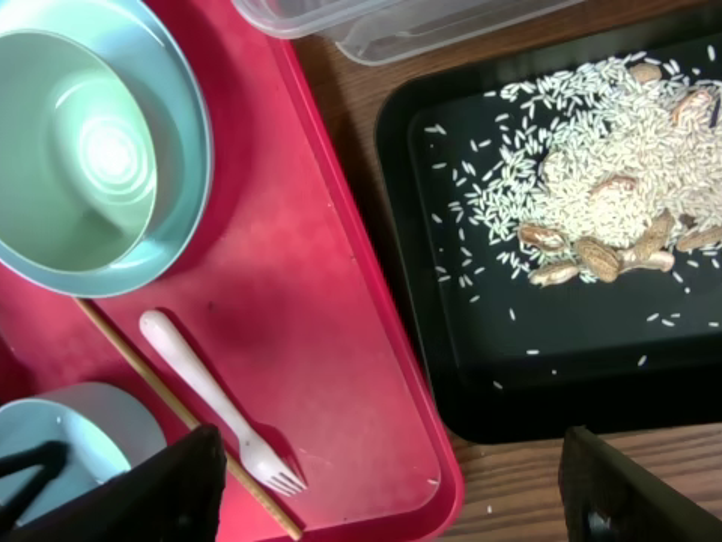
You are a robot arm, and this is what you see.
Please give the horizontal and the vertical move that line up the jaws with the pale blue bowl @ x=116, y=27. Approximately 14.6 centimetres left and 8.1 centimetres up.
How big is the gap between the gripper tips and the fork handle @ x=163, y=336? About 26.0 centimetres straight-line.
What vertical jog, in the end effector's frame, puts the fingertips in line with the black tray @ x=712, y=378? For the arm to point straight at the black tray @ x=712, y=378, its up/down shift in the gripper's own frame is 9.1 centimetres down.
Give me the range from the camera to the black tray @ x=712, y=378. The black tray sits about 26.1 centimetres away.
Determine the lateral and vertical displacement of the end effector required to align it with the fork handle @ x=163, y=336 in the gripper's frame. The gripper should go 14.7 centimetres left and 9.6 centimetres down.
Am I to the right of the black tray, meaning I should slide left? no
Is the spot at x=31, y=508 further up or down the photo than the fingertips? In the photo, the spot at x=31, y=508 appears further down.
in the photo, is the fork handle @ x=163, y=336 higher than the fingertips Yes.
